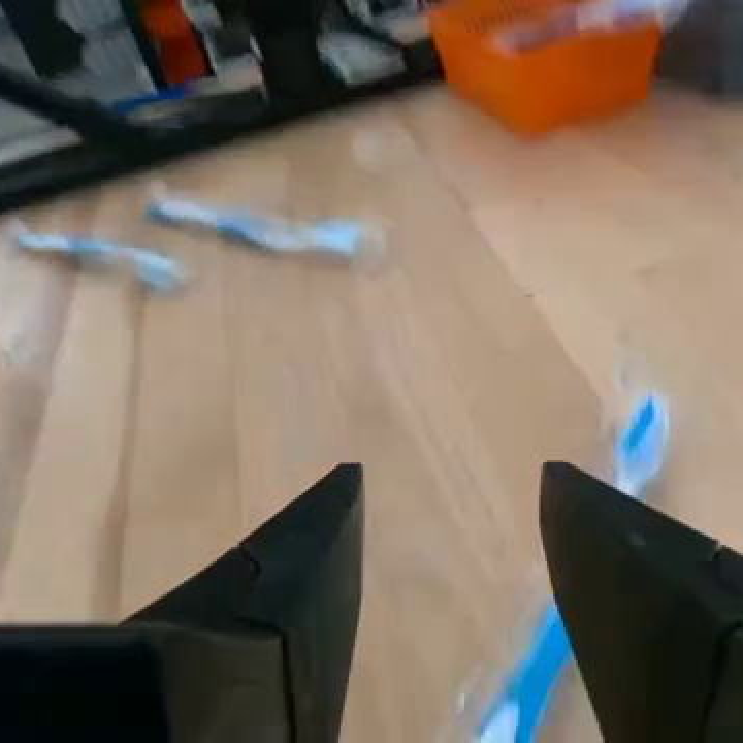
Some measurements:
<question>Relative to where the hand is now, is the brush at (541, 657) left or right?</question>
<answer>right</answer>
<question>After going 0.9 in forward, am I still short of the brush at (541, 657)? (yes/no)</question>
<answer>yes</answer>
